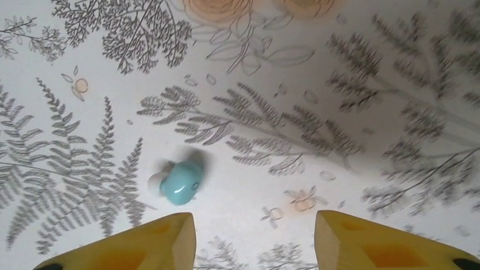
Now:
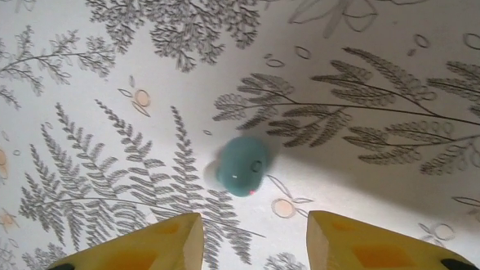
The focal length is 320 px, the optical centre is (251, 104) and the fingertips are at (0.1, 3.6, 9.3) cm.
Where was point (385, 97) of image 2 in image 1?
[256, 120]
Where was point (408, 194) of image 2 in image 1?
[259, 186]
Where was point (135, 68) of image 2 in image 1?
[81, 61]
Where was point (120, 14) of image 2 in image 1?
[80, 17]
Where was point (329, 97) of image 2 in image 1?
[221, 113]
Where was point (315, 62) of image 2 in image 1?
[217, 88]
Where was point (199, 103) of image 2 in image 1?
[128, 99]
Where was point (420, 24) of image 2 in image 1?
[283, 79]
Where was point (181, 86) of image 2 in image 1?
[117, 83]
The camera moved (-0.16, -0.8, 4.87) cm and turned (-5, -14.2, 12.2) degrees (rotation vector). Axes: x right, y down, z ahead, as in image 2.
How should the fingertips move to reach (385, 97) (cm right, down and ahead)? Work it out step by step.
Same point in image 1: (256, 120)
Lens distortion: small
Corrected for the turn = (256, 120) rotated by (5, 14.2, -12.2) degrees = (337, 82)
Disparity in x = 337 − 385 = -48 px
Pixels from centre = 337 − 251 = 86 px
Depth = (focal length × move right − pixels from centre × move ahead) ÷ disparity = (320 × (-0.16) − 86 × 4.87) ÷ (-48) = (-51.2 − 418.82) ÷ (-48) = -470.02 ÷ (-48) = 9.8 cm
Right of the camera = (x − centre x) × depth ÷ focal length = (385 − 251) × 9.8 ÷ 320 = 4.1 cm
Down from the camera = (y − centre y) × depth ÷ focal length = (97 − 104) × 9.8 ÷ 320 = -0.2 cm
Offset = (right, down, depth) − fingertips = (4.1, -0.2, 9.8) − (0.1, 3.6, 9.3) = (4.0, -3.8, 0.5) cm
Between the fingers? no
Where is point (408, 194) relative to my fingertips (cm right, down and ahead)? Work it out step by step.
Same point in image 1: (259, 186)
Lens distortion: small
Corrected for the turn = (259, 186) rotated by (5, 14.2, -12.2) degrees = (354, 148)
Disparity in x = 354 − 408 = -54 px
Pixels from centre = 354 − 251 = 103 px
Depth = (focal length × move right − pixels from centre × move ahead) ÷ disparity = (320 × (-0.16) − 103 × 4.87) ÷ (-54) = (-51.2 − 501.61) ÷ (-54) = -552.81 ÷ (-54) = 10.2 cm
Right of the camera = (x − centre x) × depth ÷ focal length = (408 − 251) × 10.2 ÷ 320 = 5.0 cm
Down from the camera = (y − centre y) × depth ÷ focal length = (194 − 104) × 10.2 ÷ 320 = 2.9 cm
Offset = (right, down, depth) − fingertips = (5.0, 2.9, 10.2) − (0.1, 3.6, 9.3) = (4.9, -0.7, 0.9) cm
Between the fingers? maybe
